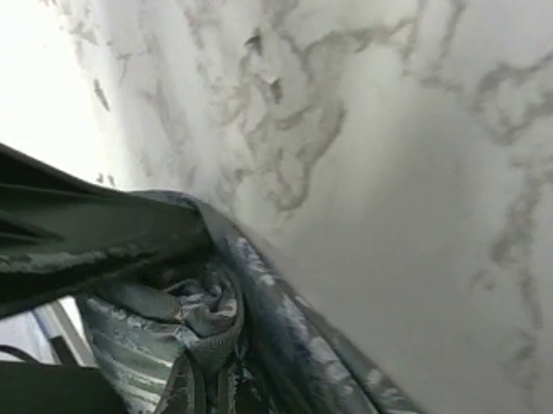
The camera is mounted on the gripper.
- What is the distance that the fingertips are from the marble? Measure in m.
= 0.089
